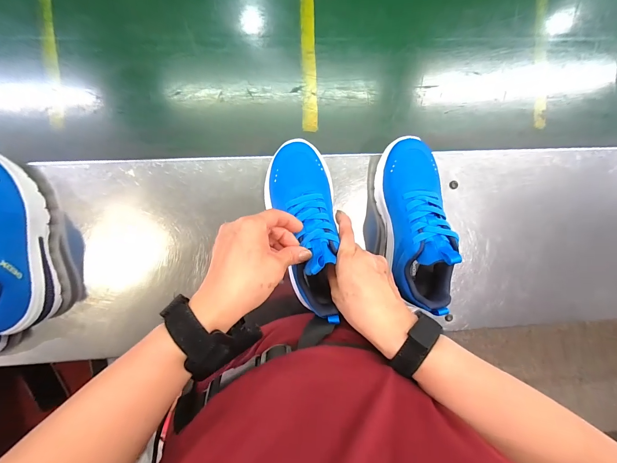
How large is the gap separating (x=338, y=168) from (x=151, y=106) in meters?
0.311

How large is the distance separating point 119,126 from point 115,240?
0.178m

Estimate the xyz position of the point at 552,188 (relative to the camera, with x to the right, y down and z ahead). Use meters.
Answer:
(0.355, -0.063, 0.428)

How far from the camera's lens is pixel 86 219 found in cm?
39.7

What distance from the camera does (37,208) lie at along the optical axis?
36.7cm

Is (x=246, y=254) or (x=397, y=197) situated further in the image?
(x=397, y=197)

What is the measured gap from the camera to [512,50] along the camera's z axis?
0.440 metres

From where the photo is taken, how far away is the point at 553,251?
44.5 centimetres

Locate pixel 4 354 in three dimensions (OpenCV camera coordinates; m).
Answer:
(-0.399, 0.161, 0.386)

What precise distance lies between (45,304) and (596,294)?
788 millimetres

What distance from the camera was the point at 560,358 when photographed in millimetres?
1262

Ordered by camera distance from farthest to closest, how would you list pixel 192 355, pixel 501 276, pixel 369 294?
pixel 501 276
pixel 369 294
pixel 192 355

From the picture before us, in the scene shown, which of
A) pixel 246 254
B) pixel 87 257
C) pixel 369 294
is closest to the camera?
pixel 246 254

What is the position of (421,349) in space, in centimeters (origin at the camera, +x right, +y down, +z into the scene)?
(9.7, 10.2, 25.3)

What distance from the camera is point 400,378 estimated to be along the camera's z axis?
25.8cm

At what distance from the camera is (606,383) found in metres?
1.311

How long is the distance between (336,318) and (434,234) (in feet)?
0.468

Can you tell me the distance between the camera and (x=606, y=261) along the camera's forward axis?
457mm

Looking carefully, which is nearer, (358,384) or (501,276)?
(358,384)

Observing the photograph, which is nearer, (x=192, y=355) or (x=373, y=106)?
(x=192, y=355)

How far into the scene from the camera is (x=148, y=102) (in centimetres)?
45.6

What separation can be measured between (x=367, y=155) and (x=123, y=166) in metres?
0.326

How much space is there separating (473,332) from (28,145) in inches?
58.08
